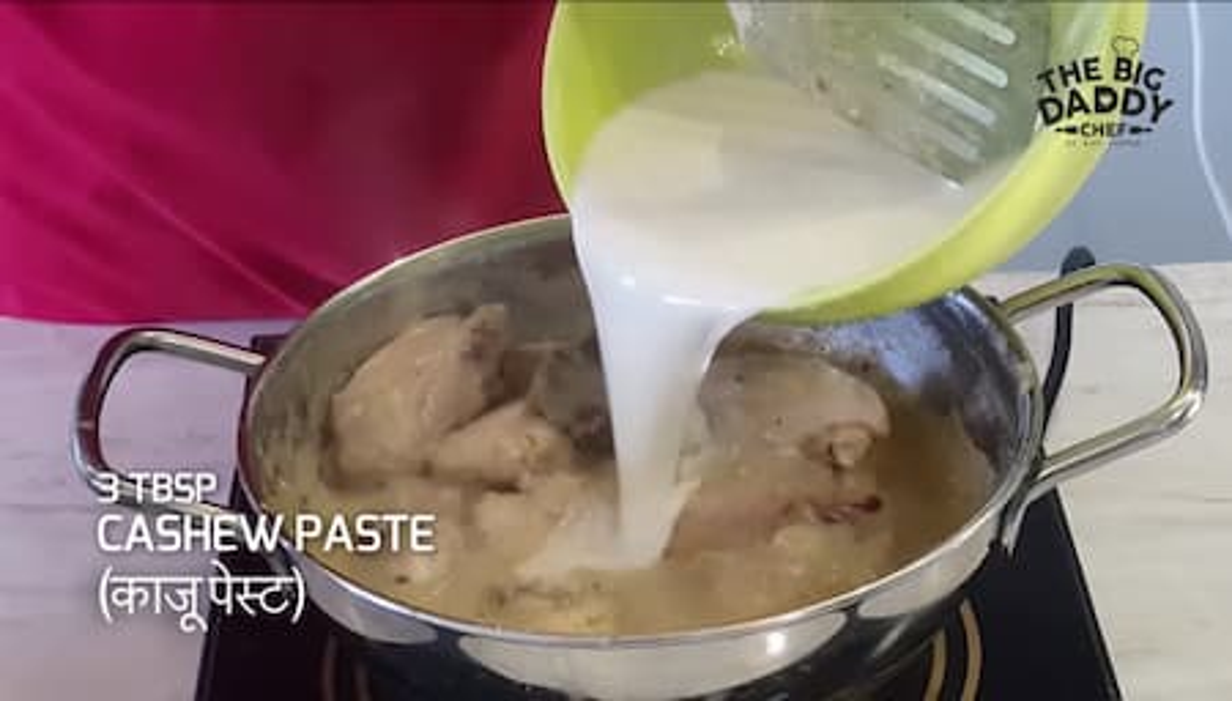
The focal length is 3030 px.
the depth at the chicken piece at column 770, row 505? Measure in millimeters.
1052mm

Which of the point at column 223, row 220 or the point at column 286, row 439 is the shorter distance from the camera?
the point at column 286, row 439

What's the camera's distance to the point at column 809, row 173? Measure in millimeters.
1016mm

Depth of the point at column 910, row 601 from the viewer? Measure in millimeters.
928mm

Determine the distance from the point at column 910, row 601 to the chicken piece at column 770, row 505. Measure in millimeters.
131mm

